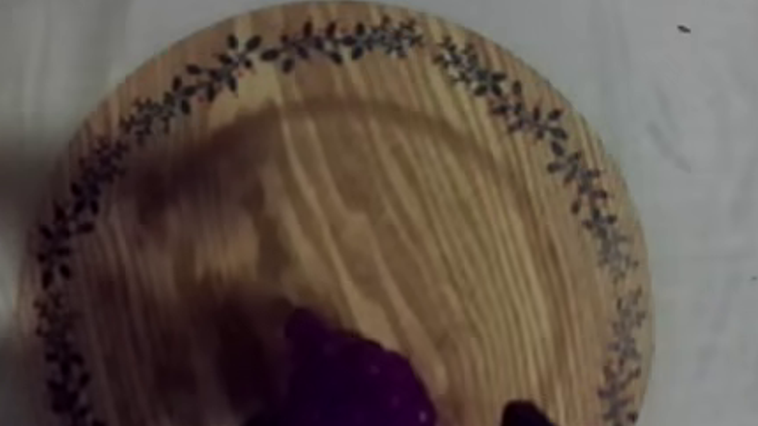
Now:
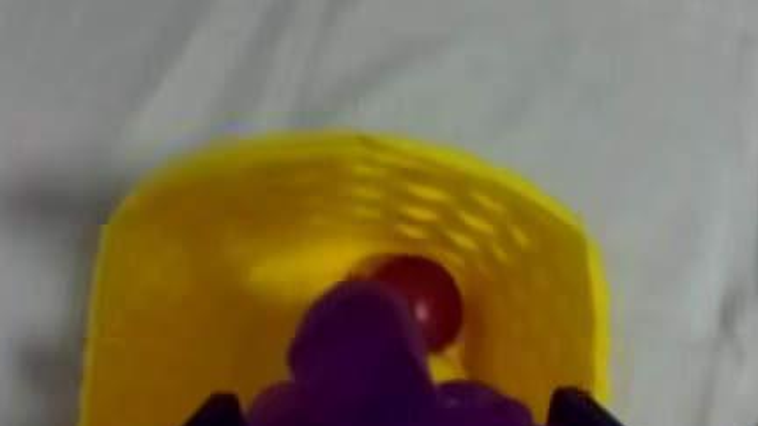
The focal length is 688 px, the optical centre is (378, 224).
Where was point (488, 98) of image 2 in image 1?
out of view
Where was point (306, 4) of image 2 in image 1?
out of view
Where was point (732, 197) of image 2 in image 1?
out of view
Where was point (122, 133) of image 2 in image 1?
out of view
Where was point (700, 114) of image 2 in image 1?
out of view
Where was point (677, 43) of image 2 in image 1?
out of view
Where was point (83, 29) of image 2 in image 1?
out of view
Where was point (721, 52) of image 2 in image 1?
out of view
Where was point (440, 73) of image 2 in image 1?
out of view
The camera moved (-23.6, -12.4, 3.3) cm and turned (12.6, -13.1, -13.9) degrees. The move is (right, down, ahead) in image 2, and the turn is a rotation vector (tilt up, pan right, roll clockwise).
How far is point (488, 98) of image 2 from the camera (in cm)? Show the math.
Same point in image 1: out of view, so can't triangulate
Depth ≈ 39.1 cm
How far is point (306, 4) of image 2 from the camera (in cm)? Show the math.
Same point in image 1: out of view, so can't triangulate
Depth ≈ 40.8 cm
